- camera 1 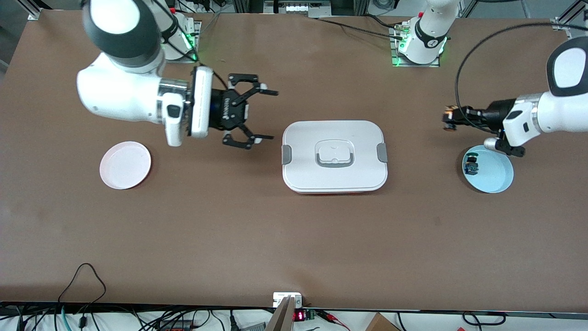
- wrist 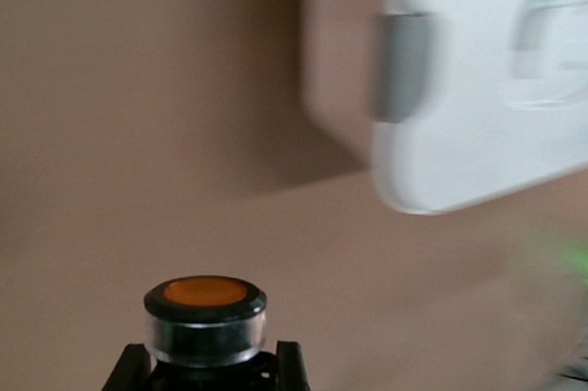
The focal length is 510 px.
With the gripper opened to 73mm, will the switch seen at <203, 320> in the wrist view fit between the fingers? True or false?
true
